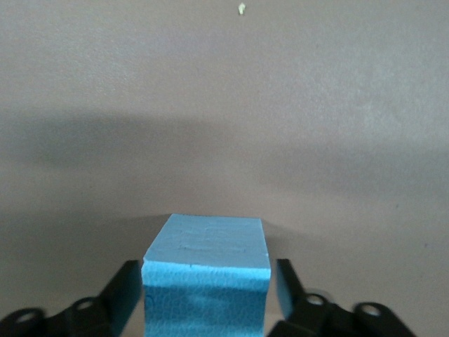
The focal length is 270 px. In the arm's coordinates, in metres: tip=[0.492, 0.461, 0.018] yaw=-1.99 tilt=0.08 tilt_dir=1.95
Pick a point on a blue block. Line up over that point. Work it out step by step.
Blue block: pixel (207, 281)
Where the gripper would land: (208, 268)
Offset right in the picture ≈ 0.005 m
Offset up in the picture ≈ 0.021 m (as if seen from straight overhead; perspective puts the point's pixel below the landing spot)
Picture right, in the arm's axes = (cos(yaw), sin(yaw)) = (cos(-1.99), sin(-1.99)) = (-0.407, -0.913)
Picture up, in the arm's axes = (-sin(yaw), cos(yaw)) = (0.913, -0.407)
Move = offset right * picture right + offset up * picture up = 0.005 * (-0.407, -0.913) + 0.021 * (0.913, -0.407) = (0.017, -0.013) m
Target = tip + move = (0.492, 0.461) + (0.017, -0.013) = (0.509, 0.448) m
Length of the move = sqrt(0.017^2 + (-0.013)^2) = 0.021 m
Lined up to begin with (within 0.02 m)? 0.021 >= 0.02, so no
